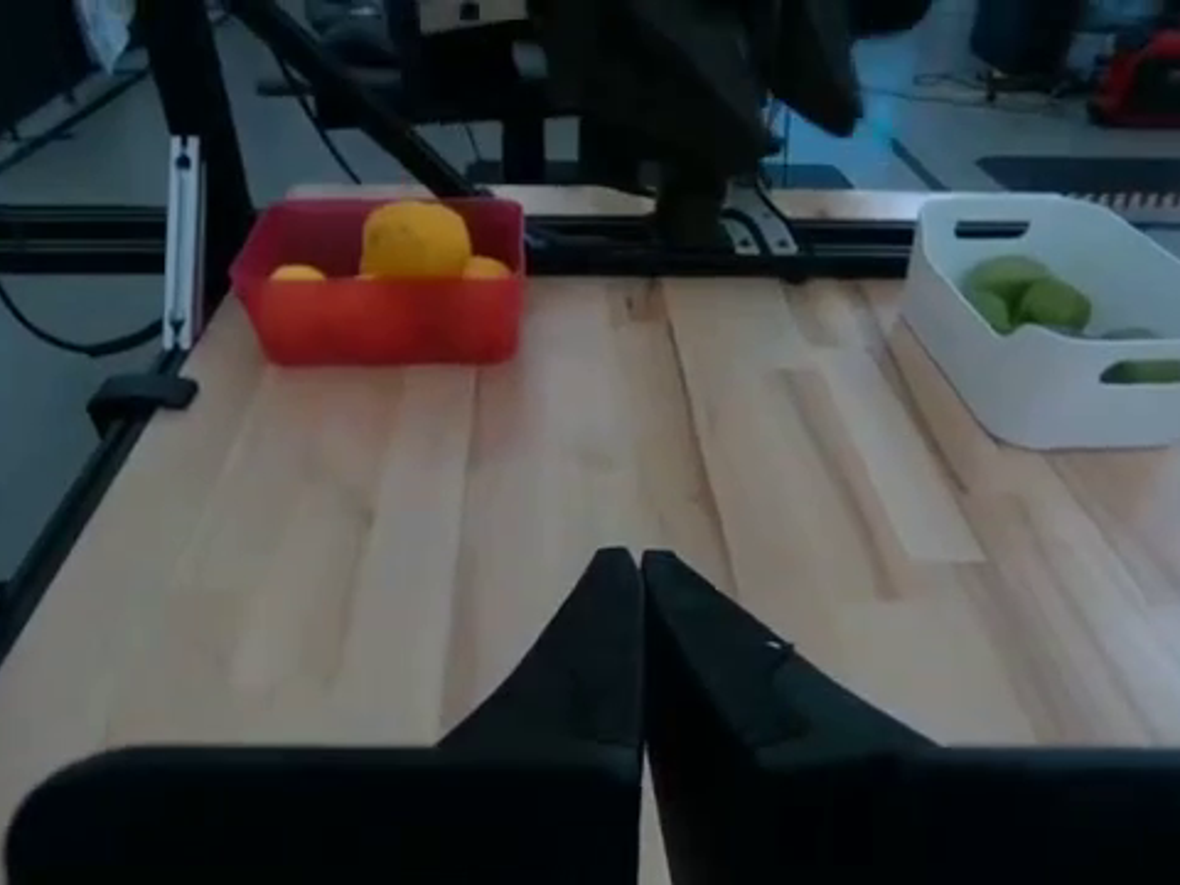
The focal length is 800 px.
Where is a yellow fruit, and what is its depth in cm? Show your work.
Pixel: (414, 234)
Edge pixels: (365, 239), (468, 239)
Apparent size = 468 - 365 = 103 px
Real size ≈ 6.4 cm
Depth = focal length × real size / apparent size = 800 × 6.4 / 103 = 49.7 cm
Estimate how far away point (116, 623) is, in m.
0.368
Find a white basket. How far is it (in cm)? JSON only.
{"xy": [1026, 372], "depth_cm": 45.4}
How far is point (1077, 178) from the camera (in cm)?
303.3
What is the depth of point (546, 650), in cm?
7.6
